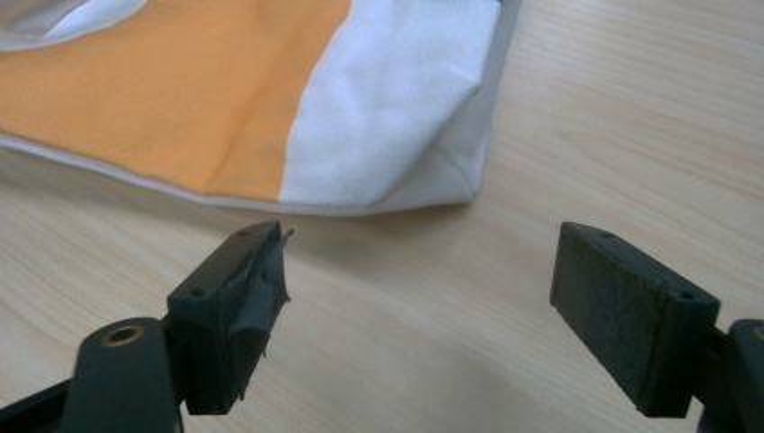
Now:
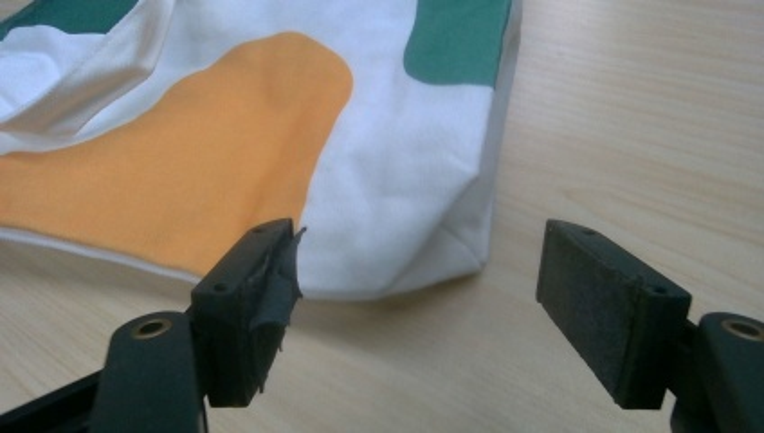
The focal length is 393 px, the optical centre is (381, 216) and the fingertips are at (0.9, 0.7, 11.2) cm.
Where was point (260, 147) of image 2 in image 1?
[252, 63]
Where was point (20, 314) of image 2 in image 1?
out of view
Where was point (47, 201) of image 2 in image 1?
[14, 103]
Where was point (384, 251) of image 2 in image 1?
[376, 162]
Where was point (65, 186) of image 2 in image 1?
[35, 90]
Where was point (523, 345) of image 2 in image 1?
[507, 275]
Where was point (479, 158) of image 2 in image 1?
[482, 68]
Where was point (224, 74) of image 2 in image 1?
out of view
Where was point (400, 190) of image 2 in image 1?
[397, 101]
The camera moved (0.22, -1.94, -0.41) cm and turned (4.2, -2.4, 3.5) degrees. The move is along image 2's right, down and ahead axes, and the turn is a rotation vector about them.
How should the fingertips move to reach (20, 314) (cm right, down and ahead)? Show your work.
Same point in image 1: out of view, so can't triangulate
Estimated depth: about 17.3 cm
Right of the camera = (x - centre x) * depth / focal length = (20 - 381) * 17.3 / 393 = -15.9 cm
Down from the camera = (y - centre y) * depth / focal length = (314 - 216) * 17.3 / 393 = 4.3 cm
Offset = (right, down, depth) - fingertips = (-15.9, 4.3, 17.3) - (0.9, 0.7, 11.2) = (-16.8, 3.6, 6.1) cm
Between the fingers? no
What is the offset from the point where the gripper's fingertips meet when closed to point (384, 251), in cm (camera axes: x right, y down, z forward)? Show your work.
Same point in image 1: (376, 162)
Lens distortion: small
Without the rotation = (376, 162) rotated by (-4.2, 2.4, -3.5) degrees = (390, 191)
Parallax in y = 191 - 251 = -60 px
Pixels from centre = 191 - 216 = -25 px
Depth = (focal length * move down - pixels from centre * move ahead) / parallax = (393 * (-1.94) - (-25) * (-0.41)) / (-60) = (-762.42 - 10.25) / (-60) = -772.67 / (-60) = 12.9 cm
Right of the camera = (x - centre x) * depth / focal length = (384 - 381) * 12.9 / 393 = 0.1 cm
Down from the camera = (y - centre y) * depth / focal length = (251 - 216) * 12.9 / 393 = 1.1 cm
Offset = (right, down, depth) - fingertips = (0.1, 1.1, 12.9) - (0.9, 0.7, 11.2) = (-0.8, 0.4, 1.7) cm
Between the fingers? maybe
